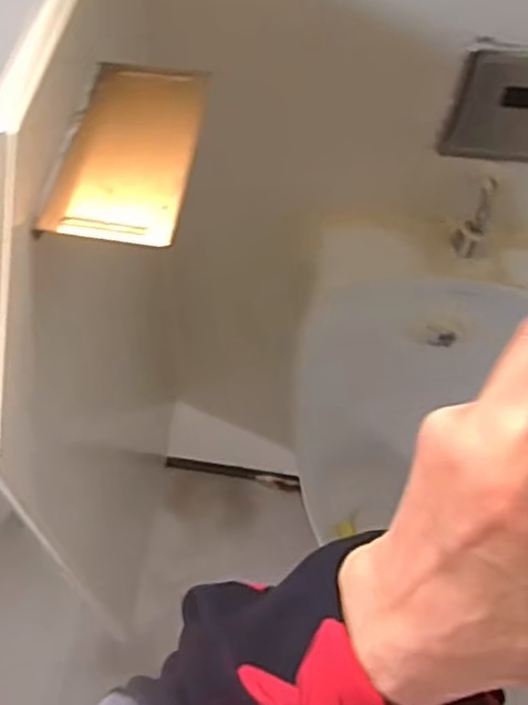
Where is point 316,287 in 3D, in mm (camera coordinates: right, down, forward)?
(65, -87, 964)

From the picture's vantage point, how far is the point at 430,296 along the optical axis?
2.904 ft

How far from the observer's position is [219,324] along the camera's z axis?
1.020 meters

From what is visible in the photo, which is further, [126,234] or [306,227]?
[306,227]

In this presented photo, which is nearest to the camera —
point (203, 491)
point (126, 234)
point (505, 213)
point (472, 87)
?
point (126, 234)

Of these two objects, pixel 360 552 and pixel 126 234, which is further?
pixel 126 234

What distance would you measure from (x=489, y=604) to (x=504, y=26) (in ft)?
2.206

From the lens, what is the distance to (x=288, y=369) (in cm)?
101.4

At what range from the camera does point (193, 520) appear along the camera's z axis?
60.32 inches

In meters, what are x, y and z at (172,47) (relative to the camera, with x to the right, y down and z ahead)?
(-0.111, -0.370, 0.854)

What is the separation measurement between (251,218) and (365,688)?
2.463 ft

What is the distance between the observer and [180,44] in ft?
2.805

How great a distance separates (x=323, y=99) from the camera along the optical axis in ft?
2.820

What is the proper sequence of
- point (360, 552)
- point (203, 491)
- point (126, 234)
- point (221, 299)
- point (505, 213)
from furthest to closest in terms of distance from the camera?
point (203, 491) > point (221, 299) > point (505, 213) > point (126, 234) > point (360, 552)

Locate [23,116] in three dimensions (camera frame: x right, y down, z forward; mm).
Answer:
(-144, -143, 418)

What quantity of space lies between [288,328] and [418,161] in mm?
285

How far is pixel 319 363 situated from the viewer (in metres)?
0.997

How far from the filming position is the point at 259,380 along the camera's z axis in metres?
1.030

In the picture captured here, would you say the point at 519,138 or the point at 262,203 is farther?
the point at 262,203

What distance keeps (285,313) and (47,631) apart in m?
0.826

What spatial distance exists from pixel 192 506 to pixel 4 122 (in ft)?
3.983

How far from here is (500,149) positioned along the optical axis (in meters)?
0.744

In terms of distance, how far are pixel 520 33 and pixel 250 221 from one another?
0.377 m
